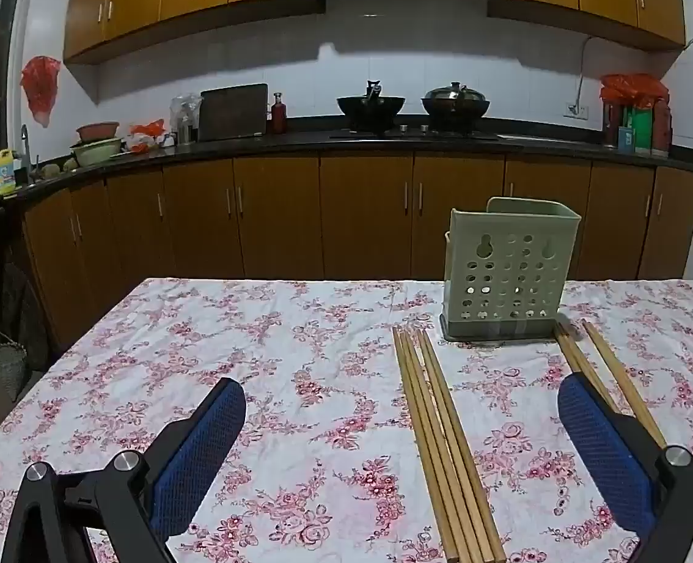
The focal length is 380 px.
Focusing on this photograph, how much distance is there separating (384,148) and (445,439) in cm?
133.8

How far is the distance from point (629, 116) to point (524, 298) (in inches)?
80.11

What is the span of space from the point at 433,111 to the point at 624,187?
0.98 metres

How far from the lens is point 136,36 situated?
1.58 m

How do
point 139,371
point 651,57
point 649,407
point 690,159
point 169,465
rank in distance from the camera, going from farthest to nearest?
point 651,57 → point 690,159 → point 139,371 → point 649,407 → point 169,465

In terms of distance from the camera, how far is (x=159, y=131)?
197.2 cm

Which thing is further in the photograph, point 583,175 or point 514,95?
point 514,95

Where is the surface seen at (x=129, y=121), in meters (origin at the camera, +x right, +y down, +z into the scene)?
(-1.476, -1.017, 2.030)

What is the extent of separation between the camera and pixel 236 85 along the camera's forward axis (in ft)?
6.24

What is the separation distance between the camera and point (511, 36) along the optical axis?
1.62m

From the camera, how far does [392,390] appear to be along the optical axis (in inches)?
12.95

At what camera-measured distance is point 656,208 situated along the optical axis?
1.35m

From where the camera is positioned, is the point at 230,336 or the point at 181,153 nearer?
the point at 230,336

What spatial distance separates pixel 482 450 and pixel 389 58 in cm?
201.3

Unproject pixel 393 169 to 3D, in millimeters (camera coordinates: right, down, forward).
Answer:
(184, -453, 1465)

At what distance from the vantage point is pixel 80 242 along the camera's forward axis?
1456 millimetres

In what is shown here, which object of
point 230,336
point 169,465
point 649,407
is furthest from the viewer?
point 230,336

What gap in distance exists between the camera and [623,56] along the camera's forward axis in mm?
1519

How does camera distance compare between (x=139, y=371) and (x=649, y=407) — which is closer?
(x=649, y=407)

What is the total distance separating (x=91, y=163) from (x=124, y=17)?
0.86 meters

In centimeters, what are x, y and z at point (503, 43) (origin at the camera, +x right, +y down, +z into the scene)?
(82.1, -132.2, 164.3)

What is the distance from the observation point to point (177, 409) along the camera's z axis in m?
0.31

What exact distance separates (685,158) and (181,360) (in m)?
2.36
